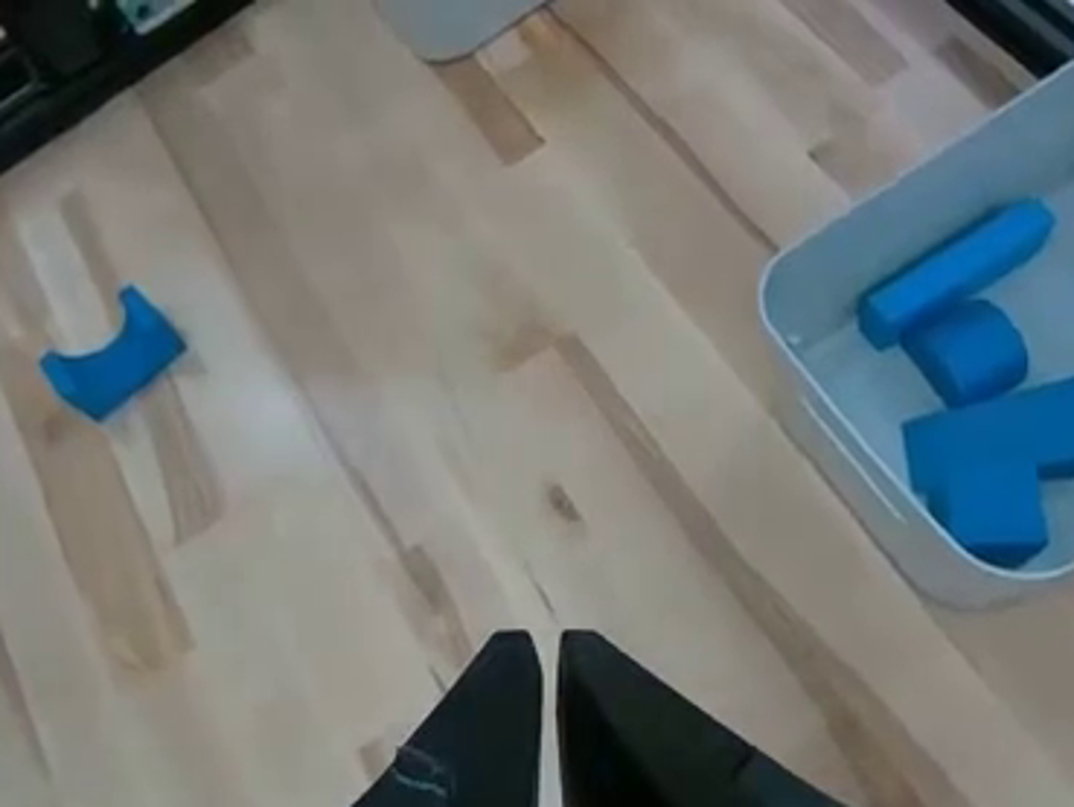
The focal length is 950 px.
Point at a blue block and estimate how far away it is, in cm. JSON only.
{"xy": [1005, 237], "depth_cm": 36.0}
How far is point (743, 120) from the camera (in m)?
0.440
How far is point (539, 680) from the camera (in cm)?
9.1
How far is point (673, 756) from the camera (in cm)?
7.4
